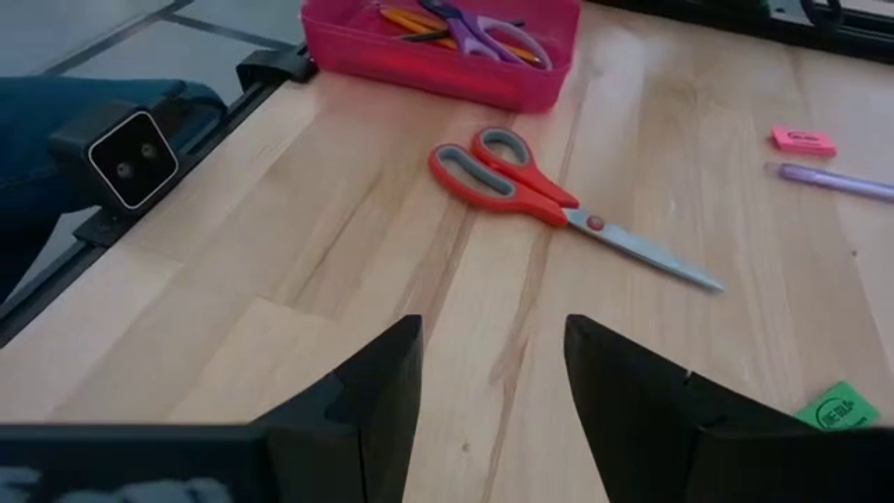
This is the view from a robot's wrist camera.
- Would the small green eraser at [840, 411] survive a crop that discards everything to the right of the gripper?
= no
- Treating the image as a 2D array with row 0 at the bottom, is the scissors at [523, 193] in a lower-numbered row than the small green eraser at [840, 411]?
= no
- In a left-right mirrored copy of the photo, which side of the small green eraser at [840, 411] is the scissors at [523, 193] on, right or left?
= right
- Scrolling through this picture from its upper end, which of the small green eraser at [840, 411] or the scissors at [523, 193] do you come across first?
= the scissors
